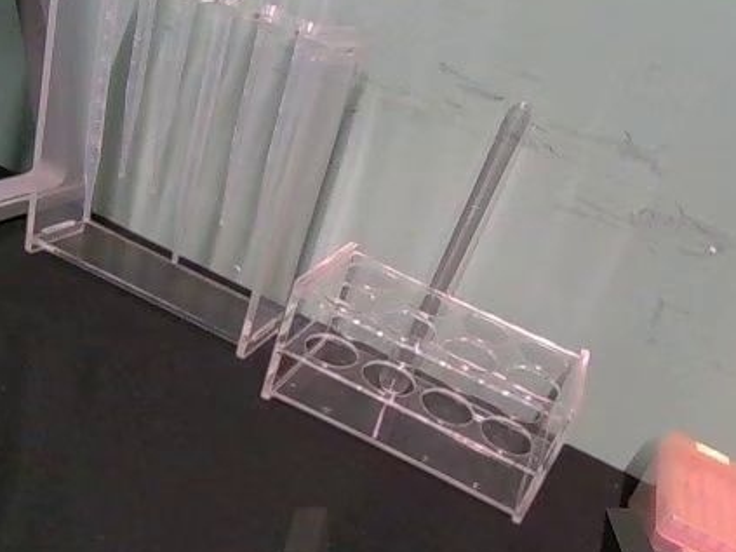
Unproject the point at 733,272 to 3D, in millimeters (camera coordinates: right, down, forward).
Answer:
(198, -2, 354)

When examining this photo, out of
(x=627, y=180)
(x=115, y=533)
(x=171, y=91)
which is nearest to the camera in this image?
(x=115, y=533)

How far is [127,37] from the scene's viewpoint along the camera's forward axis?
42.0 cm

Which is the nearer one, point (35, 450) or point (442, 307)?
point (35, 450)

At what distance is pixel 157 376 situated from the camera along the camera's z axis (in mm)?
365

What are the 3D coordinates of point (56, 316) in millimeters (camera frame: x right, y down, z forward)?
(-167, 22, 386)

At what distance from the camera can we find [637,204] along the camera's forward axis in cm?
36.4

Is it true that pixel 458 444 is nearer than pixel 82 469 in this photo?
No

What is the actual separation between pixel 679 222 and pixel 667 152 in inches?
1.51

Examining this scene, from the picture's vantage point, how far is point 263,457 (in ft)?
1.102

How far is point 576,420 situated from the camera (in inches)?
16.37

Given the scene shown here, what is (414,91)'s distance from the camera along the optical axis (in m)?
0.393

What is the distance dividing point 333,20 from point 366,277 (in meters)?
0.150

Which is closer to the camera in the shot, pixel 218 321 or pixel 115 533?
pixel 115 533

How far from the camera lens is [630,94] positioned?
34.8 centimetres

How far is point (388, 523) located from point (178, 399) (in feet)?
0.405

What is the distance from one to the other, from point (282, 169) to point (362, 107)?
0.195 ft

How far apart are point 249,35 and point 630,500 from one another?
347mm

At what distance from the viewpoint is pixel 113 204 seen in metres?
0.491

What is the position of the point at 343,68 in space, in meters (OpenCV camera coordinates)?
(-0.012, -0.109, 0.370)

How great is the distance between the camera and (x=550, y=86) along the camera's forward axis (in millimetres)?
363

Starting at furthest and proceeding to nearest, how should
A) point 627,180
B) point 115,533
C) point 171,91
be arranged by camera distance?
point 171,91 → point 627,180 → point 115,533

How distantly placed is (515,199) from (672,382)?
14.2 cm
